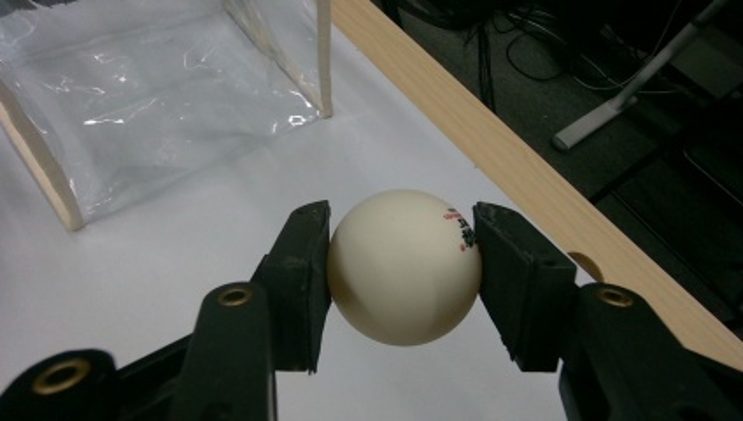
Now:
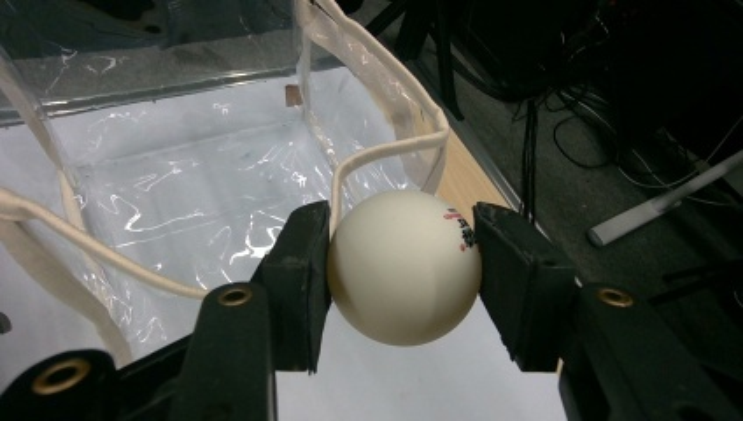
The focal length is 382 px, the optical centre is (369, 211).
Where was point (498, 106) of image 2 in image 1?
[448, 35]
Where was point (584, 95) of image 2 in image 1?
[531, 13]
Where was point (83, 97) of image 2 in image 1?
out of view
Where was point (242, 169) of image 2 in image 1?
[169, 54]
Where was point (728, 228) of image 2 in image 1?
[683, 117]
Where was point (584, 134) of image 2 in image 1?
[536, 50]
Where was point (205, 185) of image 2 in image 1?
[133, 70]
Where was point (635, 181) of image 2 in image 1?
[591, 86]
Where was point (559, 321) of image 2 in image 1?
on the gripper
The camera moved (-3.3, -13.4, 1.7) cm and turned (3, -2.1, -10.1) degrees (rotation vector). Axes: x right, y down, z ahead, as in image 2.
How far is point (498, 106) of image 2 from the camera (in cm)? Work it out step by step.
In image 1: (448, 35)
Lens distortion: small
Without the rotation = (448, 35) rotated by (-3, 2.1, 10.1) degrees = (488, 74)
Disparity in y = 74 − 106 = -32 px
Pixels from centre = 74 − 211 = -137 px
Depth = (focal length × move down − pixels from centre × move ahead) / disparity = (382 × (-13.4) − (-137) × 1.7) / (-32) = (-5118.8 − (-232.9)) / (-32) = -4885.9 / (-32) = 152.7 cm
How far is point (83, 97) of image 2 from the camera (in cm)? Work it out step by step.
In image 1: out of view, so can't triangulate
Depth by eye ≈ 35.3 cm
